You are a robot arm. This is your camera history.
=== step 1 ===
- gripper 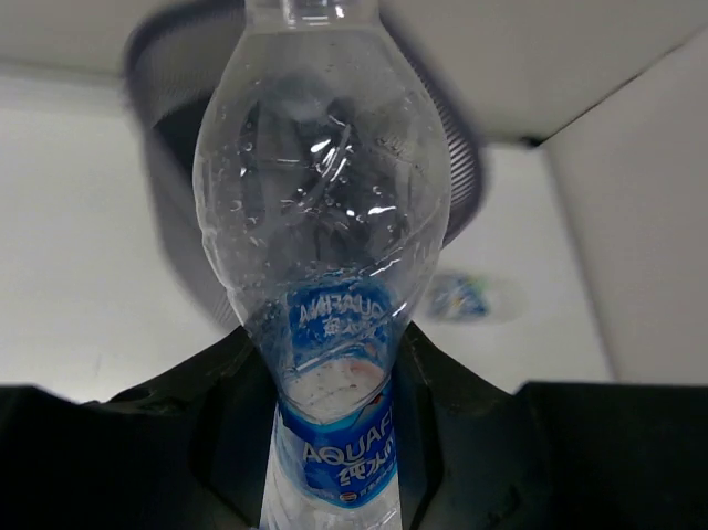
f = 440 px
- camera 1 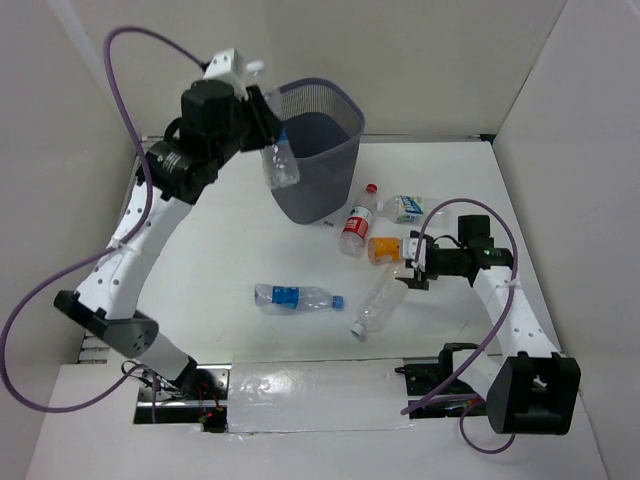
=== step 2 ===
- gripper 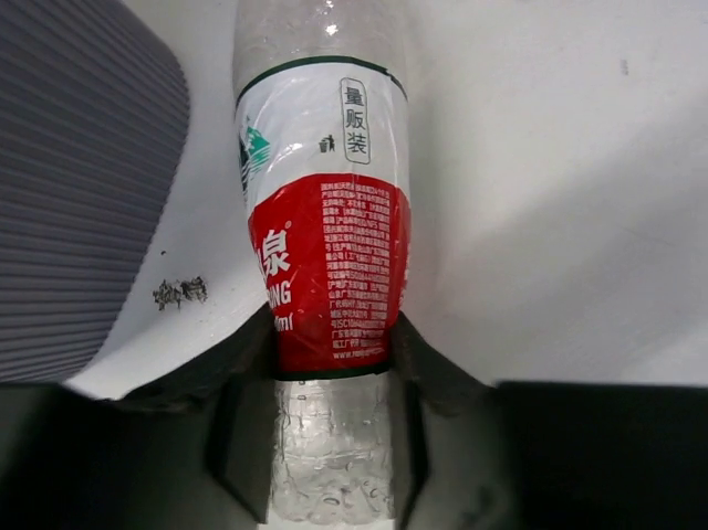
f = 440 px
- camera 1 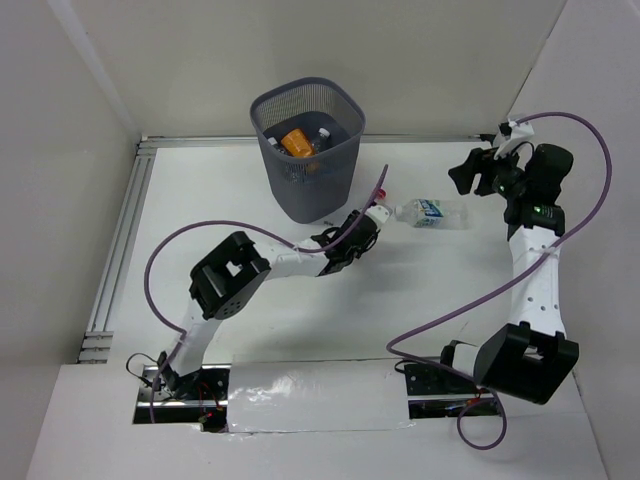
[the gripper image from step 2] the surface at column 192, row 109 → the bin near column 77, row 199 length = 7 centimetres
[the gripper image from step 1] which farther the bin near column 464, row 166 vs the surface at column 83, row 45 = the surface at column 83, row 45
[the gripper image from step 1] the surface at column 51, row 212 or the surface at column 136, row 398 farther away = the surface at column 51, row 212
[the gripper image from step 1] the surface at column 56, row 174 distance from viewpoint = 51 centimetres
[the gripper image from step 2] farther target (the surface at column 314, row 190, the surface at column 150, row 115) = the surface at column 150, row 115
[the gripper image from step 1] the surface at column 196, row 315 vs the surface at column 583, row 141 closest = the surface at column 196, row 315
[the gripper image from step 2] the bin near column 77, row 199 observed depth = 16 centimetres
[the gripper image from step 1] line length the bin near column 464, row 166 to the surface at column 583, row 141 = 58 centimetres
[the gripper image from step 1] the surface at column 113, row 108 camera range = 57 centimetres
